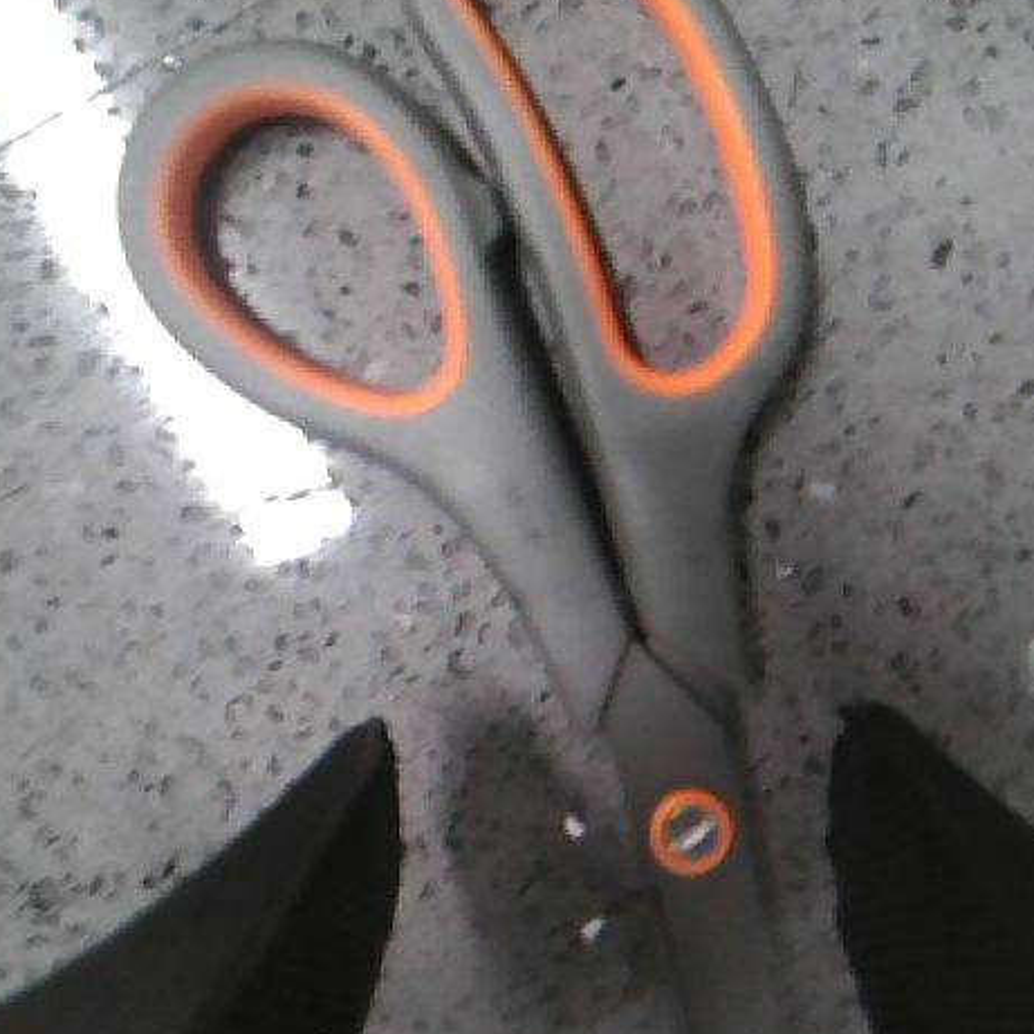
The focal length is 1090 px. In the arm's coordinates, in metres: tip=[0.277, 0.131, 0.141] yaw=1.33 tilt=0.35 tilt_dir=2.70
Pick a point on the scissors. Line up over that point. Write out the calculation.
Scissors: at (532, 420)
Going straight down, the gripper lands at: (619, 749)
Gap right in the picture ≈ -0.009 m
Gap up in the picture ≈ 0.041 m
Picture right, in the arm's axes = (cos(yaw), sin(yaw)) = (cos(1.33), sin(1.33)) = (0.238, 0.971)
Picture up, in the arm's axes = (-sin(yaw), cos(yaw)) = (-0.971, 0.238)
Move = gap right · picture right + gap up · picture up = -0.009 · (0.238, 0.971) + 0.041 · (-0.971, 0.238) = (-0.042, 0.001) m
New position = tip + move = (0.277, 0.131) + (-0.042, 0.001) = (0.235, 0.132) m
Distance to move = √((-0.042)² + 0.001²) = 0.042 m
Lined up before the move (within 0.02 m)? 0.042 ≥ 0.02, so no
